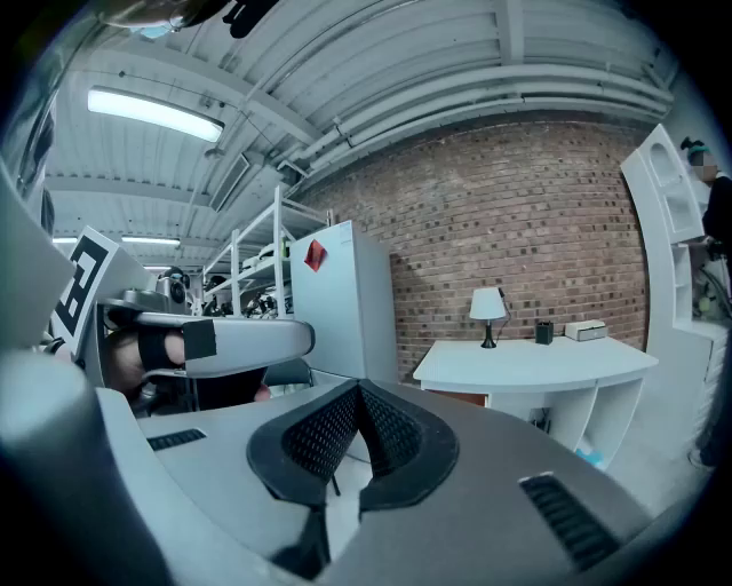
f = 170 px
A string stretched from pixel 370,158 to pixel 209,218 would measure 10.0 ft.
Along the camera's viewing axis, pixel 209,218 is 7.9 ft out.
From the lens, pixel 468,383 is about 2.0 ft away.
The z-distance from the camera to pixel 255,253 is 6.3 ft.
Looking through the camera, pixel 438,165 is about 3.8 ft away.
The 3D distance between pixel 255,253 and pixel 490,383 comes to 8.1 ft.
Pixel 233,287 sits 5.1 ft from the camera.
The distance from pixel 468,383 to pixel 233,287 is 6.8 ft.
